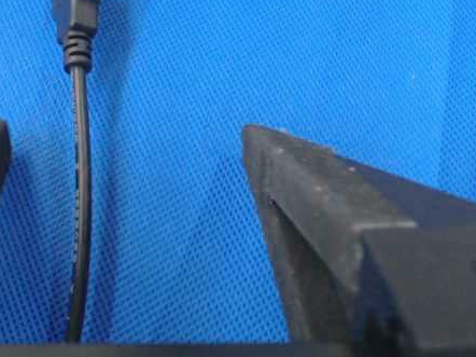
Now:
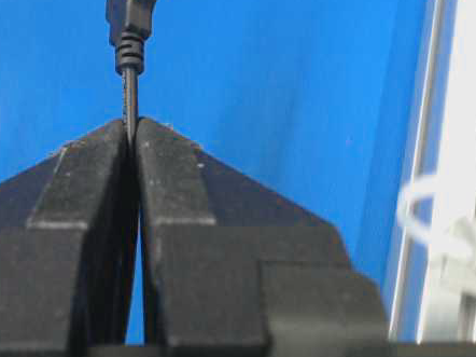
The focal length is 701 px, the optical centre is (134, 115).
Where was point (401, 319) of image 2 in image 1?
out of view
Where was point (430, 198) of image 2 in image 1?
out of view
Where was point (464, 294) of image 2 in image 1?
out of view
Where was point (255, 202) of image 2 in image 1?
on the gripper
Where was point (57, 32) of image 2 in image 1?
out of view
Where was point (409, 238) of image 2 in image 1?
out of view
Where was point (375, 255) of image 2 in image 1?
hidden
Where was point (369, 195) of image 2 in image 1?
[445, 126]
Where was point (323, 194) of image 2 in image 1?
[384, 127]
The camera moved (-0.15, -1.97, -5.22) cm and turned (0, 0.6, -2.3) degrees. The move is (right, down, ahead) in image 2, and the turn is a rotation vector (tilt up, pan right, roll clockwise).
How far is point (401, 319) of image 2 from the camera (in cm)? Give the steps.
In image 1: out of view, so can't triangulate
Depth by eye ~ 18.9 cm
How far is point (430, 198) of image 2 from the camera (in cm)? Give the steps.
In image 1: out of view, so can't triangulate
Depth by eye ~ 19.6 cm
